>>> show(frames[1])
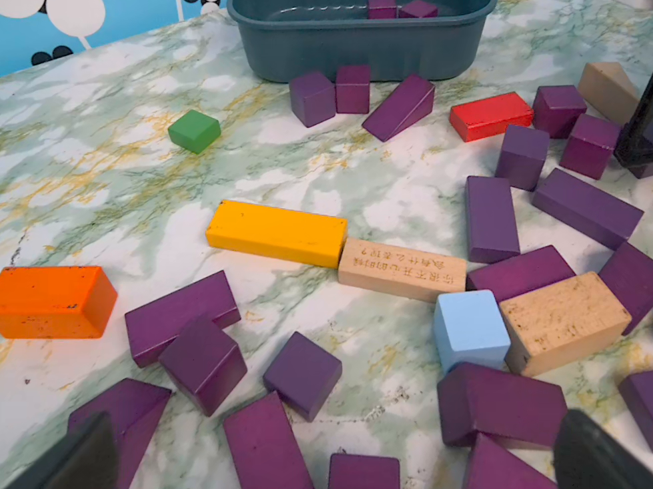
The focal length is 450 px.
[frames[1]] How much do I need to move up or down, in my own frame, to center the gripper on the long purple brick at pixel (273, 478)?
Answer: 11.4 centimetres down.
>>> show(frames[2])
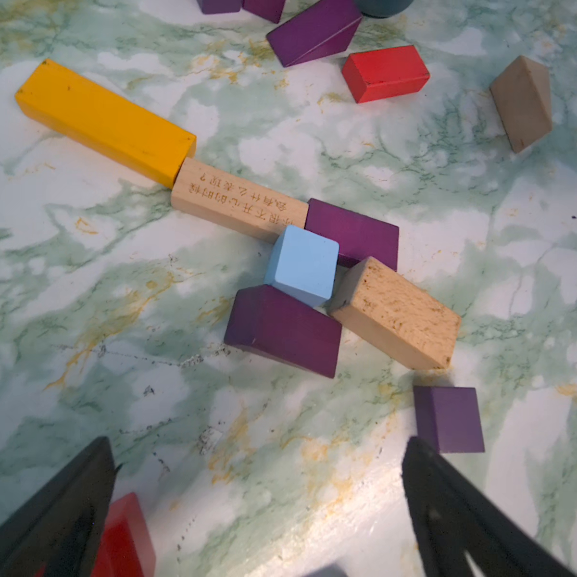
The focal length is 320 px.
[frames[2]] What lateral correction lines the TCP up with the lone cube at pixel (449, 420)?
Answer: 10.5 centimetres right.
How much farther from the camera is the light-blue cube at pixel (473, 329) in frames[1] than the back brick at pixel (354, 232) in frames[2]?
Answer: 3.4 centimetres.
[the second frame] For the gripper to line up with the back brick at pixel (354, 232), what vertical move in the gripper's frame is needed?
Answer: 2.0 centimetres up.
